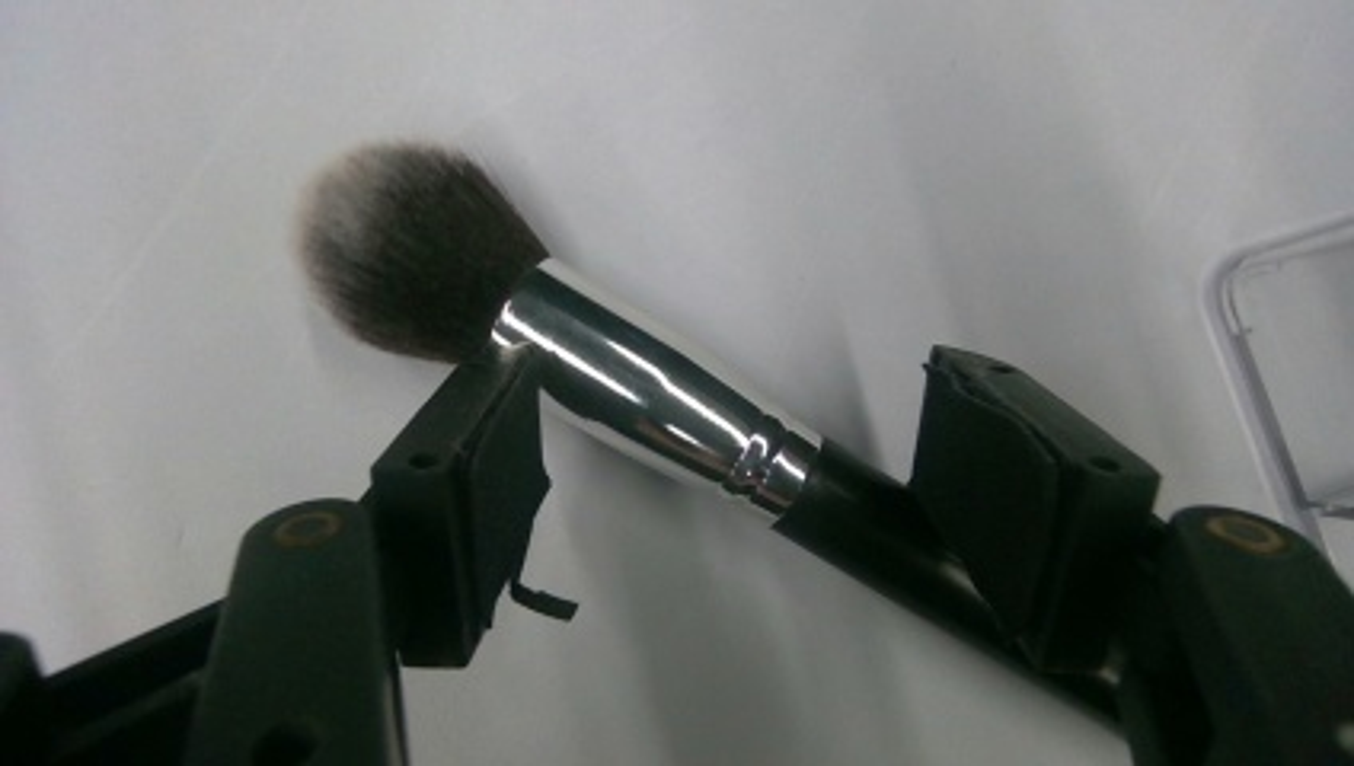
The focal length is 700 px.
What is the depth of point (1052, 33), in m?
0.122
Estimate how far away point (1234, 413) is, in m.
0.120
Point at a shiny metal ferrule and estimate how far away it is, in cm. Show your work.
Location: (646, 397)
Endpoints: (509, 304), (796, 495)
Size in pixels = √((796 - 509)² + (495 - 304)²) = 345 px
Physical size ≈ 5.1 cm
Depth = focal length · physical size / size in pixels = 700 · 5.1 / 345 = 10.3 cm
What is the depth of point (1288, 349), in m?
0.117
